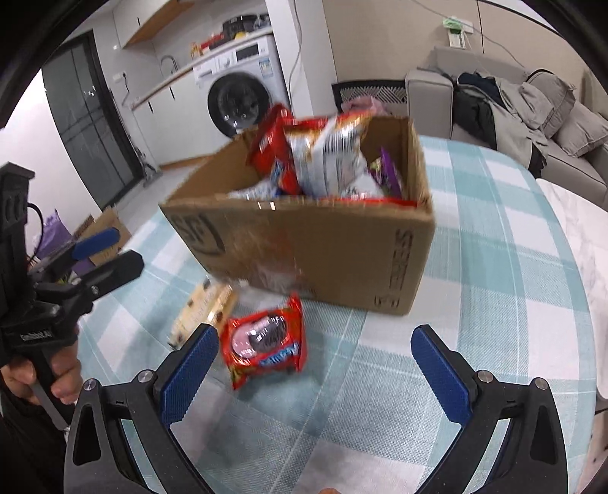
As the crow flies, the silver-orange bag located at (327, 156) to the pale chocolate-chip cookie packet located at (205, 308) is 7.5 inches.
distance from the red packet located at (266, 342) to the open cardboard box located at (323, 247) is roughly 3.6 inches
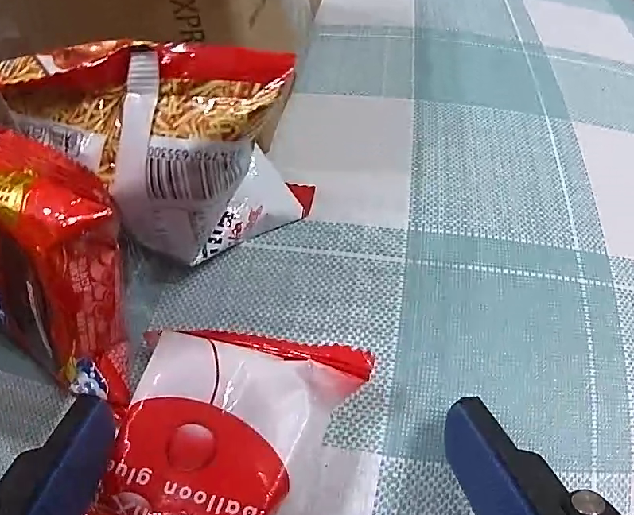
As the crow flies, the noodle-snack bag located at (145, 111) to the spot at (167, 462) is 4.0 inches.
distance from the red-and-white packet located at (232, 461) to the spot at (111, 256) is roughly 2.7 inches
